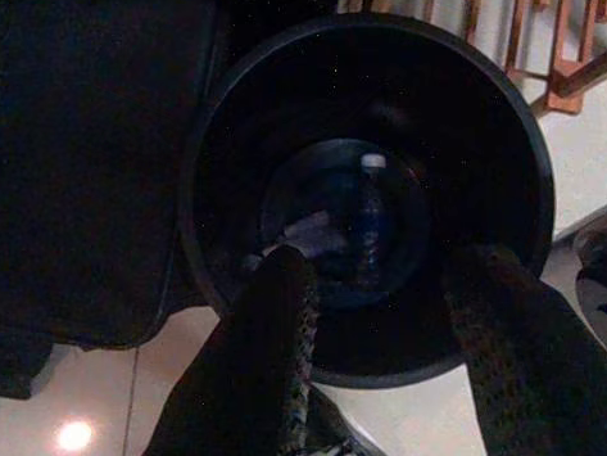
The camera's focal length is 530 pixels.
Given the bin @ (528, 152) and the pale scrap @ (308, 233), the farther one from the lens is the pale scrap.
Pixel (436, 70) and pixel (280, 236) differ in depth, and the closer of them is pixel (436, 70).
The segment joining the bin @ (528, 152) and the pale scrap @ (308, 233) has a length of 0.289 m.
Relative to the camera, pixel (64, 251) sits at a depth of 0.320 m.
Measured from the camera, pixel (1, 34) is 0.320 m away.
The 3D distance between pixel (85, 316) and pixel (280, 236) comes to 0.289 m.
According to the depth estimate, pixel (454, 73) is 0.365 m from the camera.
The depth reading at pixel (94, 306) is 0.320 m.
